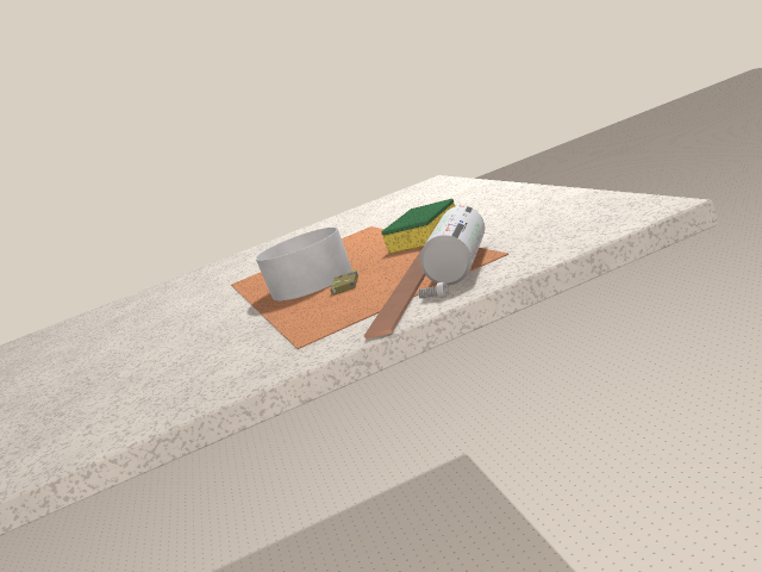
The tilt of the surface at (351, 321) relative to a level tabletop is 2 degrees.
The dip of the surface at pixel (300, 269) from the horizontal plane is 89 degrees.
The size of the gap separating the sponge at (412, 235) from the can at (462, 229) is 0.072 metres.
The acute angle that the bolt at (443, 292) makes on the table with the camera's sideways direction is 25 degrees.
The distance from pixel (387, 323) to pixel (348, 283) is 0.188 metres.
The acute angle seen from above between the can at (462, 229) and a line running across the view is 76 degrees.
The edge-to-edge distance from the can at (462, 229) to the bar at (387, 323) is 0.020 metres.
